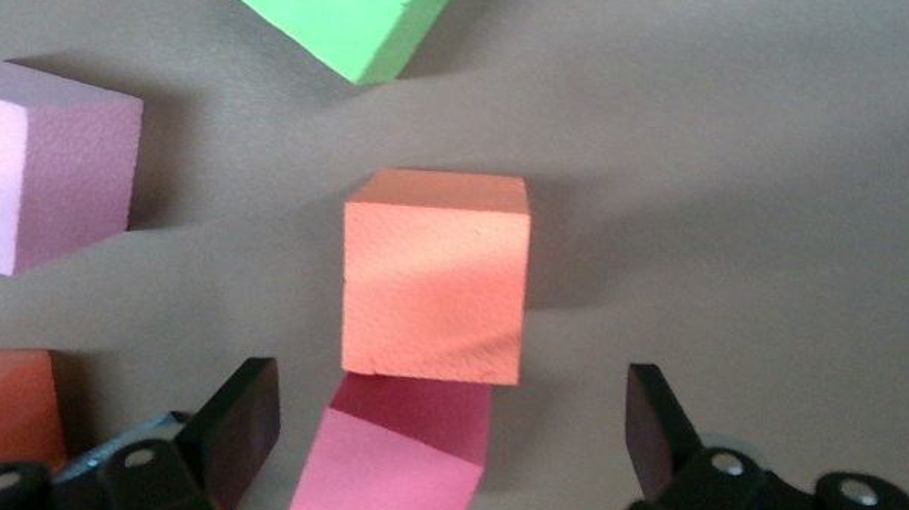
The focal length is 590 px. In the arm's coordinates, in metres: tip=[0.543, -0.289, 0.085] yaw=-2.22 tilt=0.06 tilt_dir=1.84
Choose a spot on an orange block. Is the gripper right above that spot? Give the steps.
Orange block: pixel (436, 275)
Spot straight below the gripper: (462, 345)
Offset right in the picture ≈ -0.008 m
Offset up in the picture ≈ 0.024 m
Picture right, in the arm's axes = (cos(yaw), sin(yaw)) = (cos(-2.22), sin(-2.22)) = (-0.605, -0.797)
Picture up, in the arm's axes = (-sin(yaw), cos(yaw)) = (0.797, -0.605)
Move = offset right × picture right + offset up × picture up = -0.008 × (-0.605, -0.797) + 0.024 × (0.797, -0.605) = (0.024, -0.008) m
New position = tip + move = (0.543, -0.289) + (0.024, -0.008) = (0.567, -0.297) m
Distance to move = √(0.024² + (-0.008)²) = 0.025 m
Lined up (within 0.02 m)? 0.025 ≥ 0.02, so no
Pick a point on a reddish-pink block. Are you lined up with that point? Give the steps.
Reddish-pink block: pixel (397, 461)
Spot straight below the gripper: (462, 345)
Offset right in the picture ≈ -0.025 m
Offset up in the picture ≈ -0.047 m
Picture right, in the arm's axes = (cos(yaw), sin(yaw)) = (cos(-2.22), sin(-2.22)) = (-0.605, -0.797)
Picture up, in the arm's axes = (-sin(yaw), cos(yaw)) = (0.797, -0.605)
Move = offset right × picture right + offset up × picture up = -0.025 × (-0.605, -0.797) + (-0.047) × (0.797, -0.605) = (-0.022, 0.048) m
New position = tip + move = (0.543, -0.289) + (-0.022, 0.048) = (0.521, -0.241) m
Distance to move = √((-0.022)² + 0.048²) = 0.053 m
Lined up (within 0.02 m)? 0.053 ≥ 0.02, so no
